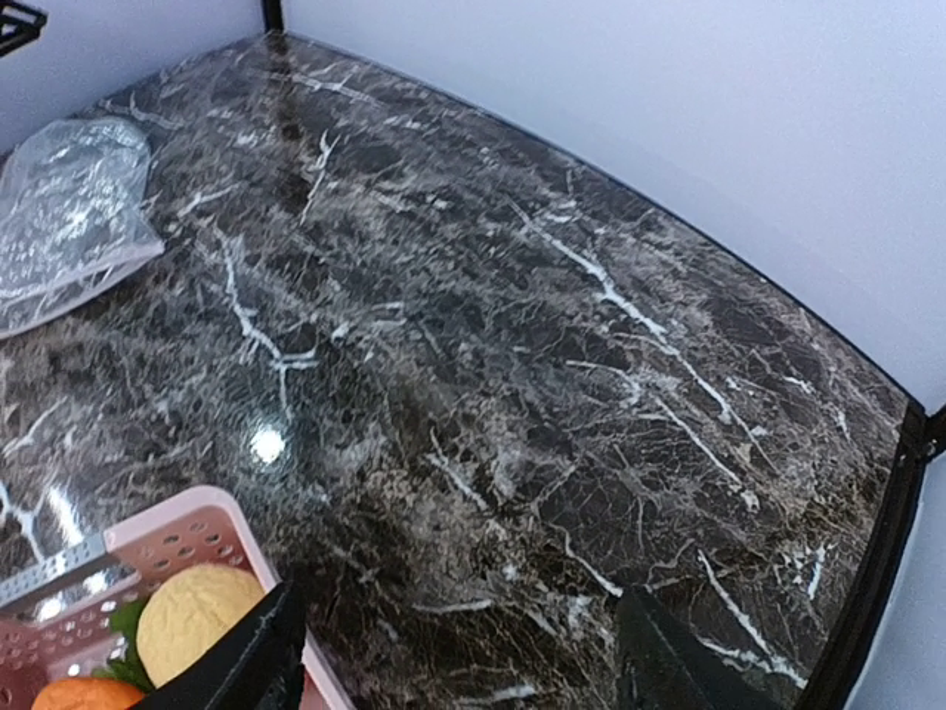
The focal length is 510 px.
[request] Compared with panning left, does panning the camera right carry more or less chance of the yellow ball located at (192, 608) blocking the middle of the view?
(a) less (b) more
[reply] a
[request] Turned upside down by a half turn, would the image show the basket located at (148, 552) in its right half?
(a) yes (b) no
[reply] a
